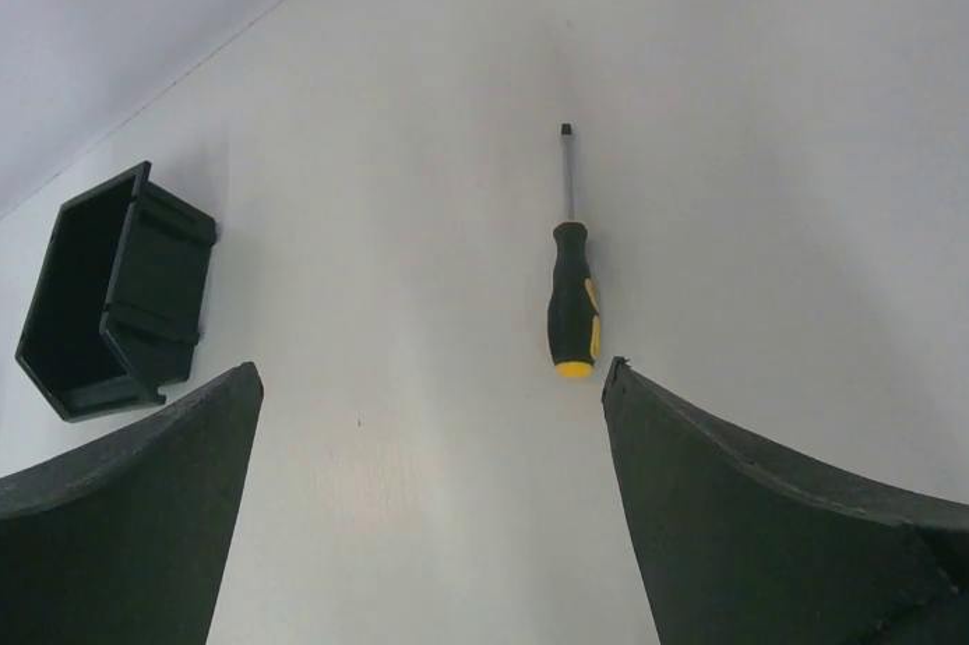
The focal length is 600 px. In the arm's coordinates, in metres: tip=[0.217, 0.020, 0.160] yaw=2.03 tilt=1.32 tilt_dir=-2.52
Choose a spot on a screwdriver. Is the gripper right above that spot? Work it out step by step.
Screwdriver: at (574, 320)
Going straight down, the gripper lands at: (609, 456)
Error right in the picture ~ -0.005 m
Error up in the picture ~ 0.062 m
Picture right, in the arm's axes = (cos(yaw), sin(yaw)) = (cos(2.03), sin(2.03)) = (-0.443, 0.896)
Picture up, in the arm's axes = (-sin(yaw), cos(yaw)) = (-0.896, -0.443)
Move = error right * picture right + error up * picture up = -0.005 * (-0.443, 0.896) + 0.062 * (-0.896, -0.443) = (-0.053, -0.032) m
New position = tip + move = (0.217, 0.020) + (-0.053, -0.032) = (0.164, -0.012) m
Distance to move = sqrt((-0.053)**2 + (-0.032)**2) = 0.062 m
Lined up (within 0.02 m)? 0.062 >= 0.02, so no
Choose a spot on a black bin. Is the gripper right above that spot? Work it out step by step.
Black bin: at (109, 334)
Going straight down, the gripper lands at: (609, 456)
Error right in the picture ~ -0.304 m
Error up in the picture ~ 0.092 m
Picture right, in the arm's axes = (cos(yaw), sin(yaw)) = (cos(2.03), sin(2.03)) = (-0.443, 0.896)
Picture up, in the arm's axes = (-sin(yaw), cos(yaw)) = (-0.896, -0.443)
Move = error right * picture right + error up * picture up = -0.304 * (-0.443, 0.896) + 0.092 * (-0.896, -0.443) = (0.052, -0.313) m
New position = tip + move = (0.217, 0.020) + (0.052, -0.313) = (0.269, -0.293) m
Distance to move = sqrt(0.052**2 + (-0.313)**2) = 0.317 m
Lined up (within 0.02 m)? 0.317 >= 0.02, so no
